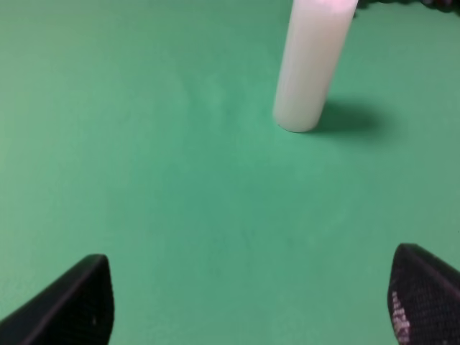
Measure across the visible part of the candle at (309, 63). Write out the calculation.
Real span ≈ 4.4 cm
Edge pixels: (283, 58), (335, 68)
Apparent span = √((335 - 283)² + (68 - 58)²) = 53 px
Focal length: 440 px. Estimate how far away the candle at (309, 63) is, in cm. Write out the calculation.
Distance from the camera = focal length × real span / apparent span = 440 × 4.4 / 53 = 36.5 cm
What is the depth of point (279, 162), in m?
0.397
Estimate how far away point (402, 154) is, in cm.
40.7
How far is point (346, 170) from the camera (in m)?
0.393
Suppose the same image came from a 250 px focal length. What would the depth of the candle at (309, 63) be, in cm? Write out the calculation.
Distance from the camera = focal length × real span / apparent span = 250 × 4.4 / 53 = 20.8 cm
